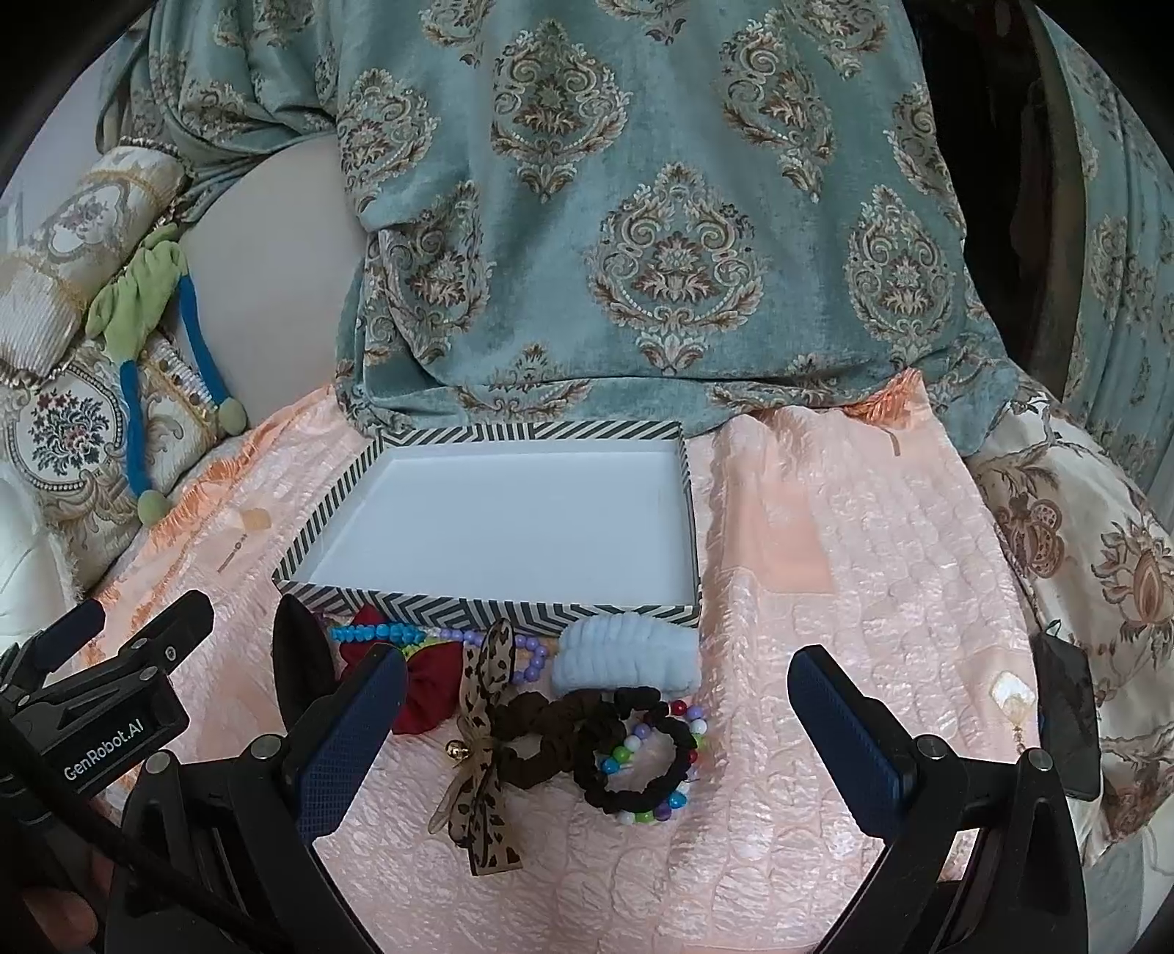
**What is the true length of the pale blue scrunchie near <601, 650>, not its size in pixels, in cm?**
8.1 cm

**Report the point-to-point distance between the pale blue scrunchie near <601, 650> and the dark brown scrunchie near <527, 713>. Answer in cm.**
5.4 cm

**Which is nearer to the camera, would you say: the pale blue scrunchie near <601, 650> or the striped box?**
The pale blue scrunchie

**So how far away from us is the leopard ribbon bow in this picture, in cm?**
18.9 cm

